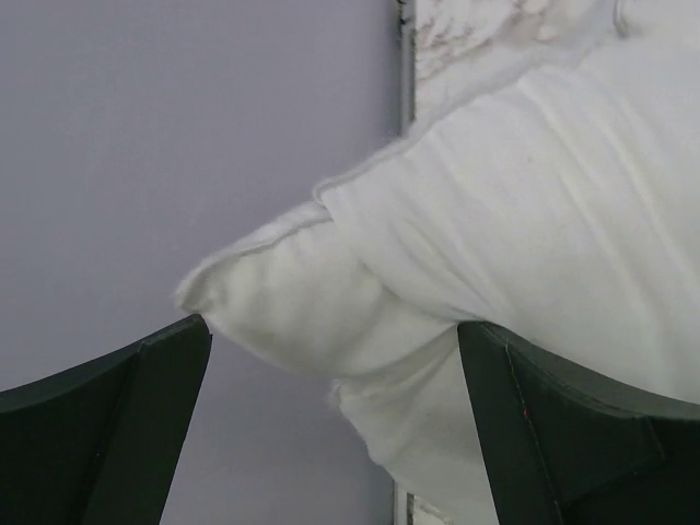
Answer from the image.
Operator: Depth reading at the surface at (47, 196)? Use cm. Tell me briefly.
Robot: Looks like 21.2 cm.
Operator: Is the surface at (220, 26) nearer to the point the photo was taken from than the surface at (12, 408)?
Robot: No.
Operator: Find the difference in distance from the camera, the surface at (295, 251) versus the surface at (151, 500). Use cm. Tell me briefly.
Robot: Something like 3.0 cm.
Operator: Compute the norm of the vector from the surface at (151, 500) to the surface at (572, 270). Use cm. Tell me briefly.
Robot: Looks like 13.0 cm.
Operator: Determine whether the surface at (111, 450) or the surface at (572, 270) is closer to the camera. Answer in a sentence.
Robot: The surface at (111, 450) is the nearer one.
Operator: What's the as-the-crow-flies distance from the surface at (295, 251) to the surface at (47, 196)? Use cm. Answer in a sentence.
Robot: It comes to 15.9 cm.
